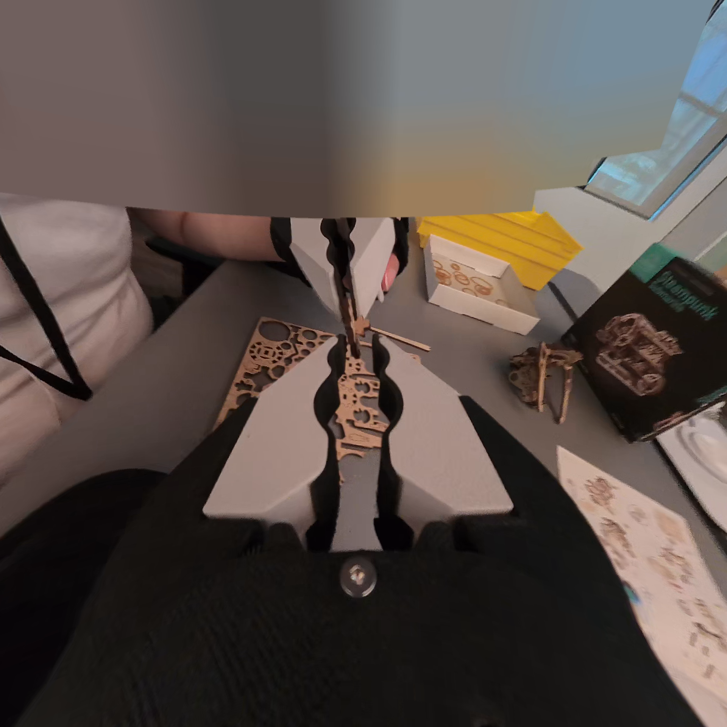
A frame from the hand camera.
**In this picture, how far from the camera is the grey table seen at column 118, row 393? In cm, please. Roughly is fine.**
Close to 22 centimetres.

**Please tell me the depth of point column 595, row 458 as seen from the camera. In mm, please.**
It's about 336 millimetres away.

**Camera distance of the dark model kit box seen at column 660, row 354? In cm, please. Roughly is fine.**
Somewhere near 36 centimetres.

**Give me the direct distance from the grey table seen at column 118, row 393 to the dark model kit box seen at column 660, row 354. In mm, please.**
Approximately 543 millimetres.

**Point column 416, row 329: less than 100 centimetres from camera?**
Yes.

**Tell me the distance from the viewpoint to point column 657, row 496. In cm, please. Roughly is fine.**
That's 33 centimetres.

